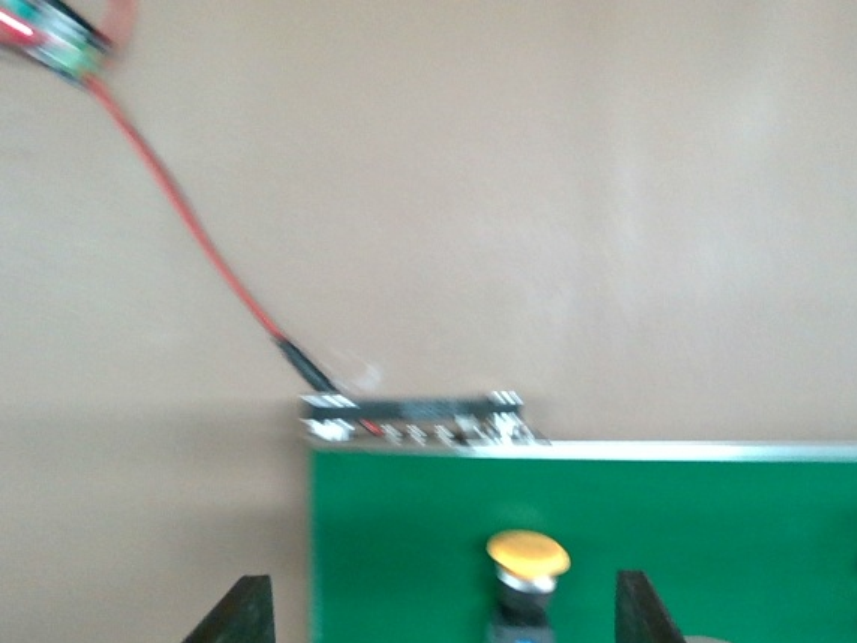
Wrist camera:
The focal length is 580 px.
Q1. Tell me the distance between the camera and the green tray at <754, 538>. Measure in cm. Round it.
A1. 34 centimetres

Q2. What's the physical length of the yellow-orange-capped button at <531, 555> in cm? Round it.
A2. 4 centimetres

Q3. Next, the distance between the green tray at <754, 538> and the yellow-orange-capped button at <531, 555>. Measure in cm. Round it.
A3. 13 centimetres

